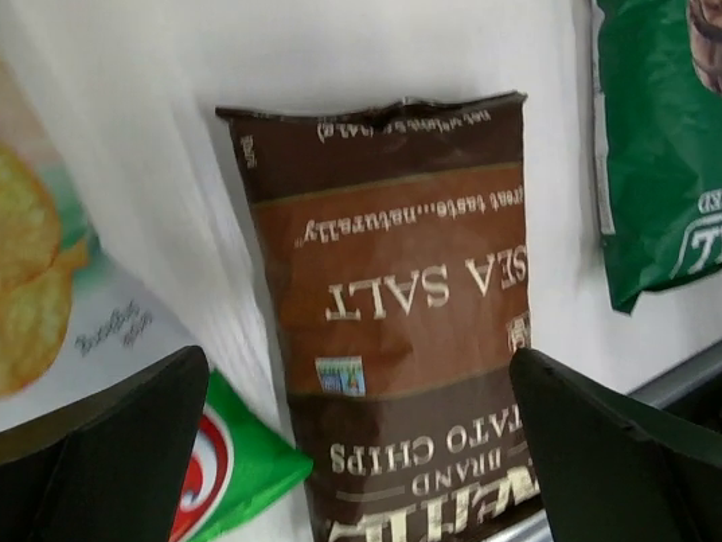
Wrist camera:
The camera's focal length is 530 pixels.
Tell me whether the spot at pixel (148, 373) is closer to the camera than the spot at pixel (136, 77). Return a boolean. True
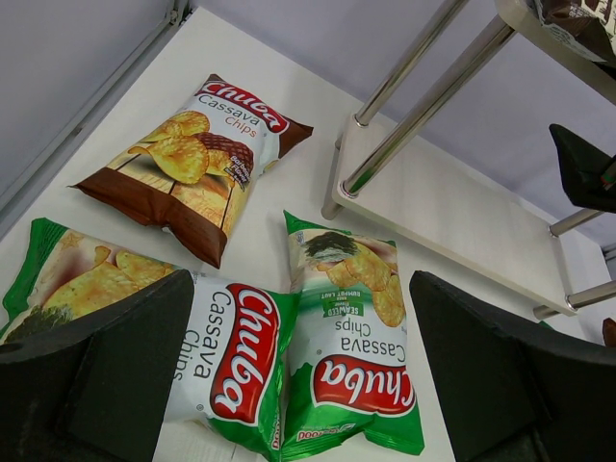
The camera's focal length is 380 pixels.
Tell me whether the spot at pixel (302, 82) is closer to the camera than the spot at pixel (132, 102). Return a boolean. False
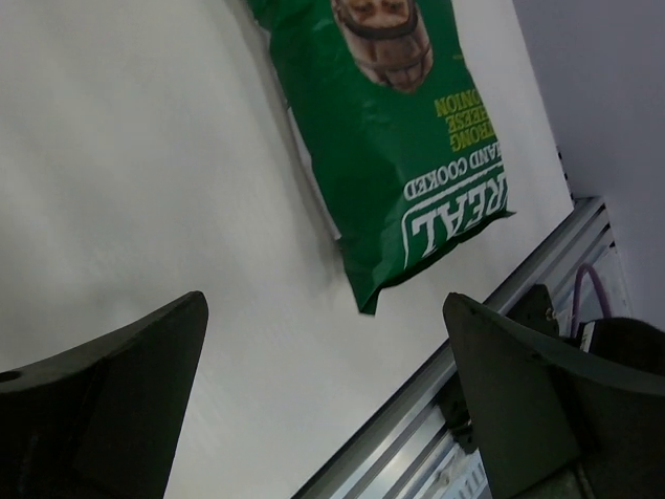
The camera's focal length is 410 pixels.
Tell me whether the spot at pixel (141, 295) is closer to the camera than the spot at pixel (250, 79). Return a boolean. True
